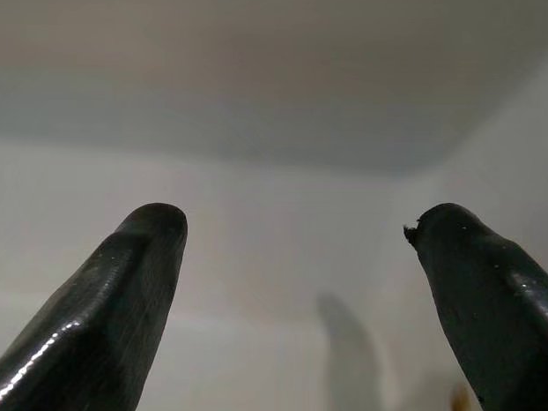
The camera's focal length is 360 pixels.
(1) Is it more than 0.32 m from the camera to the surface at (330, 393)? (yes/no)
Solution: No
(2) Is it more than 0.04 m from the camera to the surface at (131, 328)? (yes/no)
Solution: Yes
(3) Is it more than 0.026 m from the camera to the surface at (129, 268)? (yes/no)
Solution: Yes
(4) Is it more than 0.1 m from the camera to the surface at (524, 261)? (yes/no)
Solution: No
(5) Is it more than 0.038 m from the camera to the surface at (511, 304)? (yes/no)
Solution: Yes
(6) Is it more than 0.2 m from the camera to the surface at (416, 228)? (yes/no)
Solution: No
